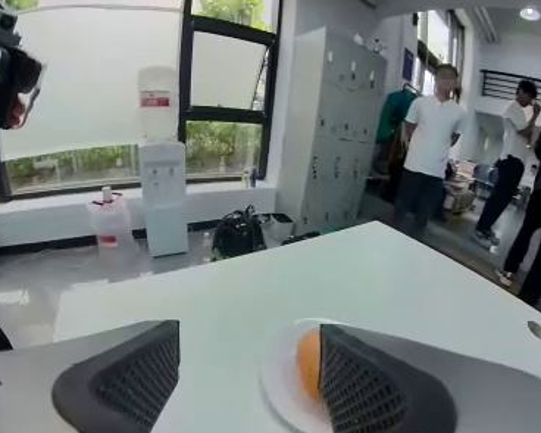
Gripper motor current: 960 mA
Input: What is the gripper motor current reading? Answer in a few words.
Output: 960 mA
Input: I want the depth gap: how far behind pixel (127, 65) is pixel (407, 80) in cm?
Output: Depth difference is 148 cm.
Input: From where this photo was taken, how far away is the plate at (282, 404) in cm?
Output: Its depth is about 21 cm.
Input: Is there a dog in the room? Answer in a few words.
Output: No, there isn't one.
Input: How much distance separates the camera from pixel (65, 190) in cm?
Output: Looks like 155 cm.
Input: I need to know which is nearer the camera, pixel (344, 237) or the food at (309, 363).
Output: The food at (309, 363) is closest.
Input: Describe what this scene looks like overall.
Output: A robot gripper reaches over a pale table inside a bright room with large windows. Beyond the table are a water dispenser, a tall set of lockers and some things on the floor. A few people are standing on the right side of the room.
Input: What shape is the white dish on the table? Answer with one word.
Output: Round
